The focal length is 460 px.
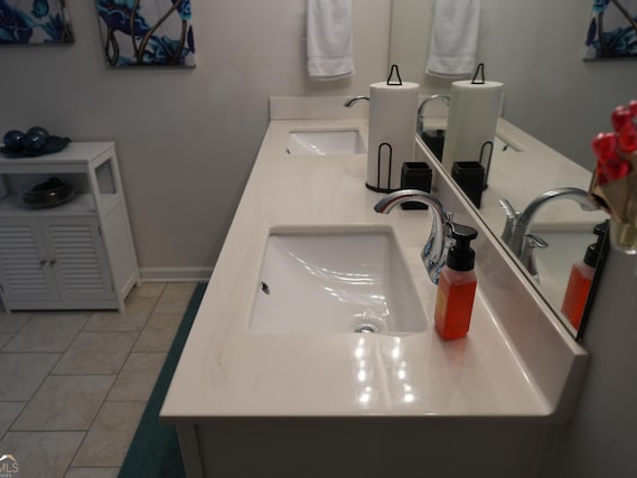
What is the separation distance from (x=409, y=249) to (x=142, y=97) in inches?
69.1

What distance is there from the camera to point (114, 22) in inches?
82.0

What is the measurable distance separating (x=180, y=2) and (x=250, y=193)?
47.8 inches

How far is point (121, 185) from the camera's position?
2405 mm

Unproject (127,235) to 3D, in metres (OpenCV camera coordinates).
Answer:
(-1.04, -0.02, 2.44)

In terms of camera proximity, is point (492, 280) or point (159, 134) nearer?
point (492, 280)

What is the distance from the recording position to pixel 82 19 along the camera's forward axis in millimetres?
2101

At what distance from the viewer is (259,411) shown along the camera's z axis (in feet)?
2.12

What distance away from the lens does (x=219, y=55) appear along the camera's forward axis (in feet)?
7.16

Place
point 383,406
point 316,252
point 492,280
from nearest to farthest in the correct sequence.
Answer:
point 383,406
point 492,280
point 316,252

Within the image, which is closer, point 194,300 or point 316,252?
point 316,252

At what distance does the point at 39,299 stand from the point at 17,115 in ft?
3.06

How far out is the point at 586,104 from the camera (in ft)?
2.32

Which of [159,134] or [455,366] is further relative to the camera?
[159,134]

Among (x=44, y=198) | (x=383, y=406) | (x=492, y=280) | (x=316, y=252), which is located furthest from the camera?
(x=44, y=198)

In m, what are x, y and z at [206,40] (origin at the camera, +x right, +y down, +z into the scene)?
(-0.53, -0.94, 2.15)

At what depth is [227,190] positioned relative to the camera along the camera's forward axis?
2.47 meters

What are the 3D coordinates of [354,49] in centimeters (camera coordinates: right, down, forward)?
(17, -91, 219)

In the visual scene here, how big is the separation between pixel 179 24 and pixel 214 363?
73.8 inches

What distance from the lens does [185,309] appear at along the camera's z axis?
2385 millimetres

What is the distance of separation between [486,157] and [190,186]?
1.74 meters

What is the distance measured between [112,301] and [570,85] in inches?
87.0

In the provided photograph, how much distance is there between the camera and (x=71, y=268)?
222cm
